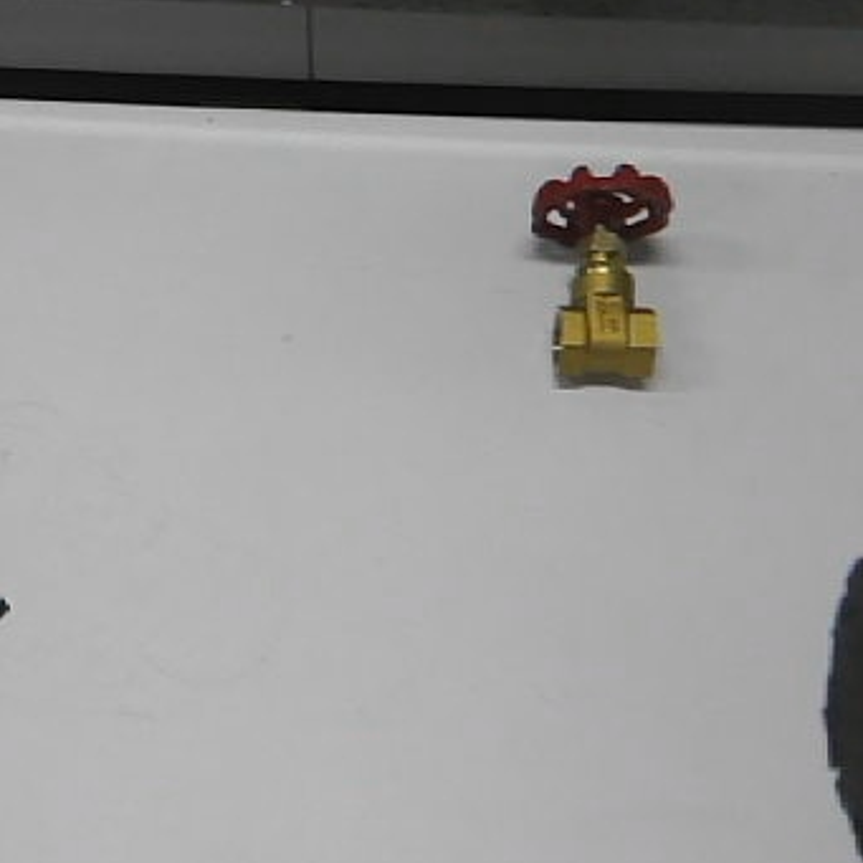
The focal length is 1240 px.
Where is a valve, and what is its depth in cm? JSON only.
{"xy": [603, 340], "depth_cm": 42.9}
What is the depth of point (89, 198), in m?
0.488
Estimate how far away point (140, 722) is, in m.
0.374
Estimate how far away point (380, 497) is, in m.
0.418
